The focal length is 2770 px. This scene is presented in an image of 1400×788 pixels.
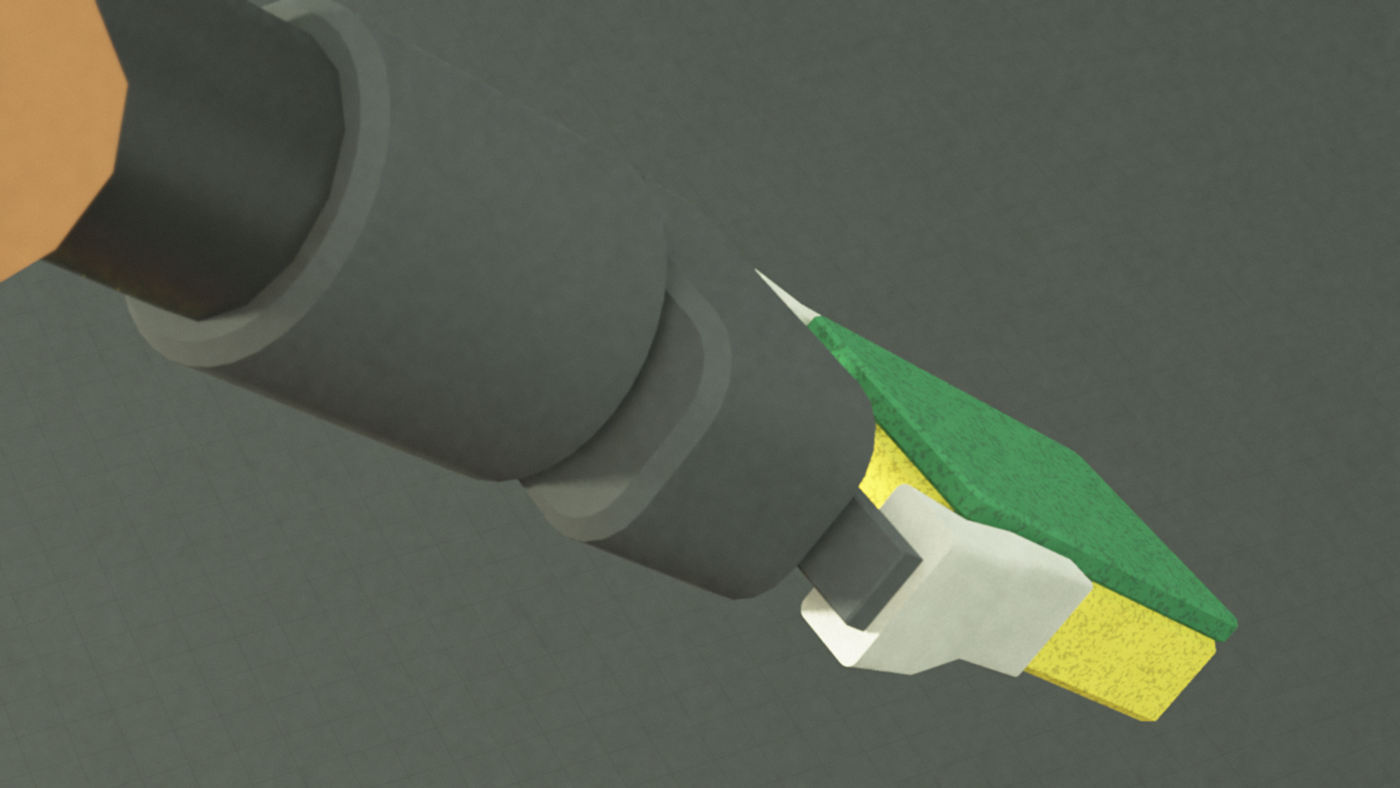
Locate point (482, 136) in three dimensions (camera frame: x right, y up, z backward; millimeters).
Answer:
(-33, 39, -417)

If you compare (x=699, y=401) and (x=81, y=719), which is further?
(x=81, y=719)

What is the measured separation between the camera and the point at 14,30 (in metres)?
0.341

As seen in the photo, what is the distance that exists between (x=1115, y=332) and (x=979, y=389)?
73mm

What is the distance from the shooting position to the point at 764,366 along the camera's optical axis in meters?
0.445

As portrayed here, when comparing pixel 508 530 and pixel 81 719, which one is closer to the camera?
pixel 81 719

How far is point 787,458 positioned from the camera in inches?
17.77

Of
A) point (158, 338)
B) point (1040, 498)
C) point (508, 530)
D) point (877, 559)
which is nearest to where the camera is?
point (158, 338)

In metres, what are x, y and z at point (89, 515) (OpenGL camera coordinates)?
(-0.230, -0.046, -1.040)

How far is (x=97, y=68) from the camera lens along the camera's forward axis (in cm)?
34.9

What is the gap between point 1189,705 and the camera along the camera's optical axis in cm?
100.5

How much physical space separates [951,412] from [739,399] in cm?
12.2

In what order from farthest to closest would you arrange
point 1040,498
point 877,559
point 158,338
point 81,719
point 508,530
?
1. point 508,530
2. point 81,719
3. point 1040,498
4. point 877,559
5. point 158,338

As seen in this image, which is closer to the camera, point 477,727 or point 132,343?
point 477,727

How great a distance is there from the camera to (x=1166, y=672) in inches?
22.33

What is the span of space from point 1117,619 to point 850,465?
0.109m

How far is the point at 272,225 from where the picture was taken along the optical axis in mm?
395

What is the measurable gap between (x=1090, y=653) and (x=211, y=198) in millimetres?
233

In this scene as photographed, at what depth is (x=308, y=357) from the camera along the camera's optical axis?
0.407 metres

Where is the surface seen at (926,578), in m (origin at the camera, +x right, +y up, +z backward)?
(0.038, -0.031, -0.462)

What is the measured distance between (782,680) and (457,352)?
1.959ft

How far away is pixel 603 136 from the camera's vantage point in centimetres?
124.0

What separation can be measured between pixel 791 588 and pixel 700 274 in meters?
0.585
